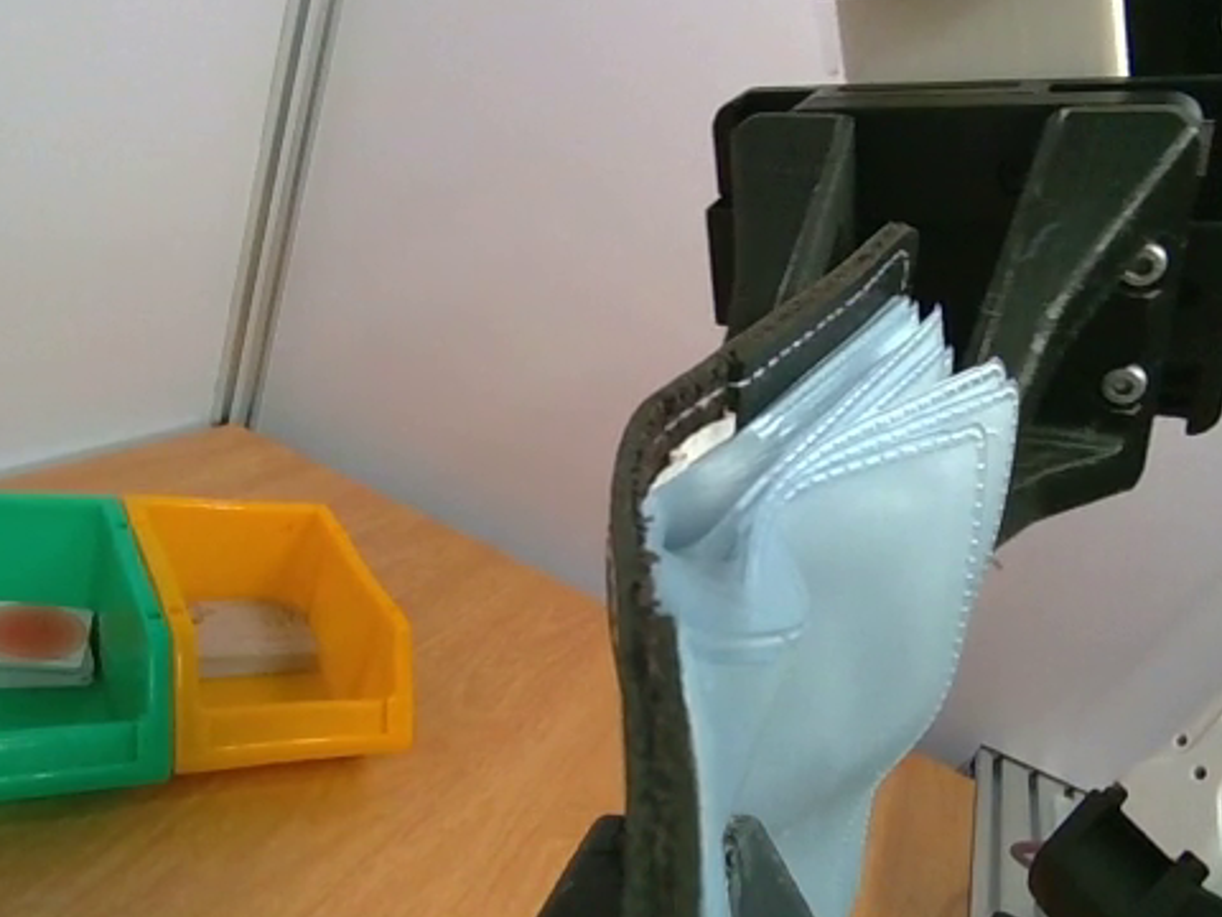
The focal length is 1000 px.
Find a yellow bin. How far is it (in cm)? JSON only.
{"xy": [210, 548], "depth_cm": 59.5}
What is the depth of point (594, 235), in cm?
77.8
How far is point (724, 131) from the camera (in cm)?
19.4
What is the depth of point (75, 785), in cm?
44.2
